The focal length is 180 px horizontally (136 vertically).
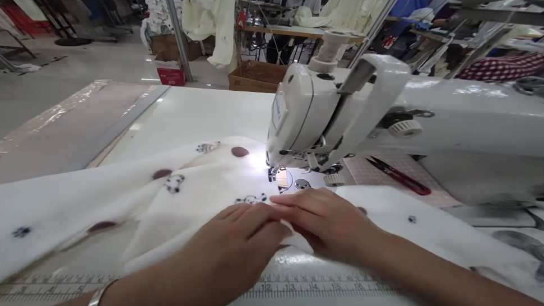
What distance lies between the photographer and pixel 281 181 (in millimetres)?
294

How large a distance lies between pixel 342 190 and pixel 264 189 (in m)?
0.13

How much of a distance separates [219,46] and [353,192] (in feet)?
3.04

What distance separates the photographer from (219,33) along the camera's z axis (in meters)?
0.70

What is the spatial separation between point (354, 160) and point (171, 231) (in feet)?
1.03

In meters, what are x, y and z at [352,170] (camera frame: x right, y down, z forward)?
(0.139, 0.039, 0.331)

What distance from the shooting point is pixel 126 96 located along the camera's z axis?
379mm

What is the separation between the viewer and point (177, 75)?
5.157 ft

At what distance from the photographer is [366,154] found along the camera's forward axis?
35.4 centimetres

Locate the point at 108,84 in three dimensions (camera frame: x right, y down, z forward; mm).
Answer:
(-428, -236, 401)

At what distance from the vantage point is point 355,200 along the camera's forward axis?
0.971 ft

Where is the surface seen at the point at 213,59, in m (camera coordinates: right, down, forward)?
(-0.280, -0.591, 0.773)

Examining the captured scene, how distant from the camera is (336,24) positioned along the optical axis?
1527mm

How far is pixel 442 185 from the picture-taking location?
1.048 ft

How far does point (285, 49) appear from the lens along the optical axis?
1416mm
